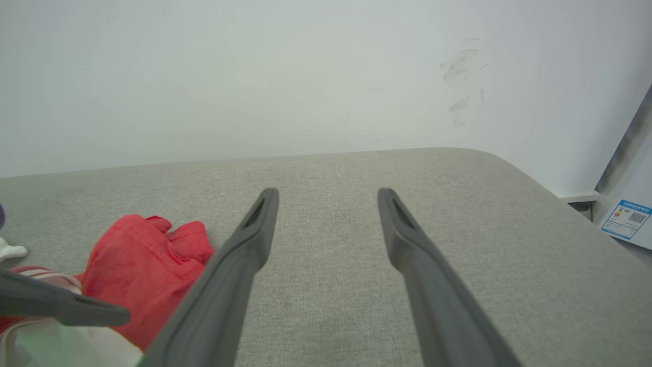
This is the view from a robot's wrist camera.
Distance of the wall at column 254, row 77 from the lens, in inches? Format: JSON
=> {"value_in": 22.0}
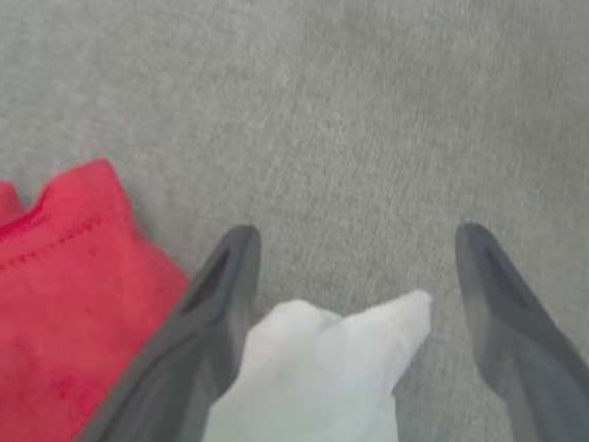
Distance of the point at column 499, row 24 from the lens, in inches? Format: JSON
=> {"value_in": 8.2}
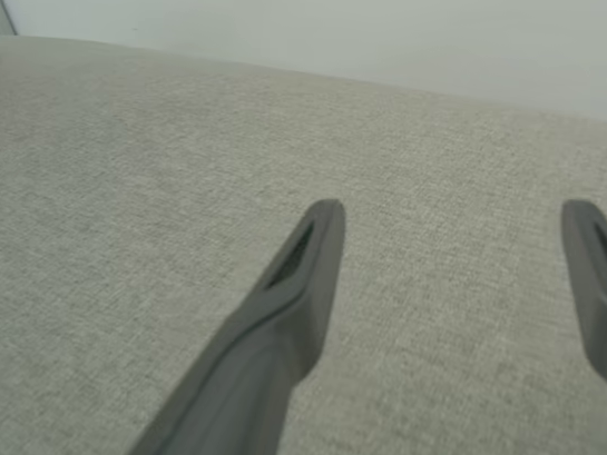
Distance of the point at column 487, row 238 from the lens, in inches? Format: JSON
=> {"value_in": 7.7}
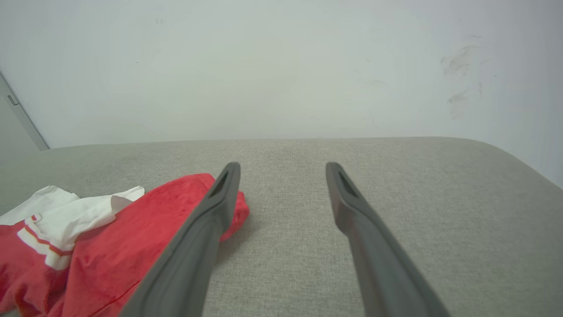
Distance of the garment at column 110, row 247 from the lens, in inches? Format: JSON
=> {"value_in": 6.8}
